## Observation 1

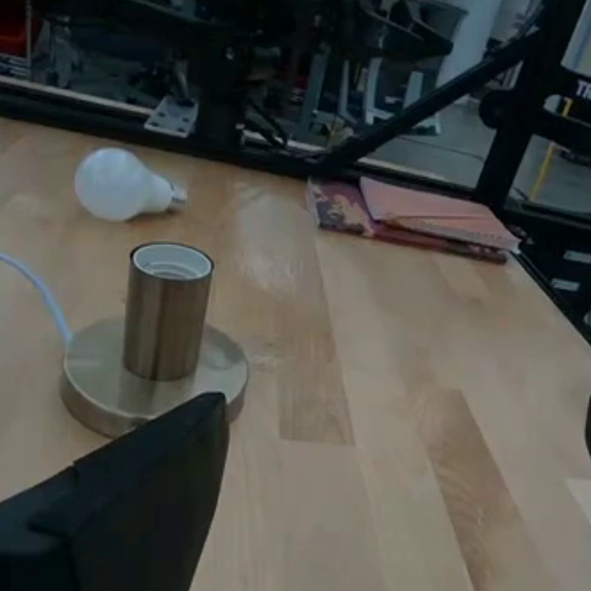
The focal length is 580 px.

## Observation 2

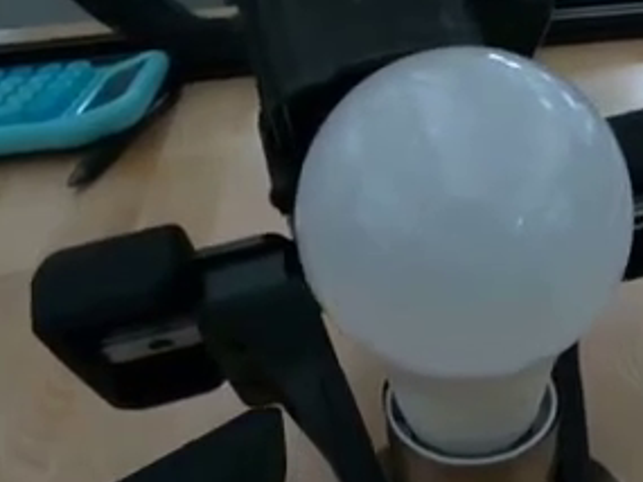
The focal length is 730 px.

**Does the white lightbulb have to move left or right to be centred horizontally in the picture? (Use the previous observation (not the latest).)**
Right

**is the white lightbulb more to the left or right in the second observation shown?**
Right

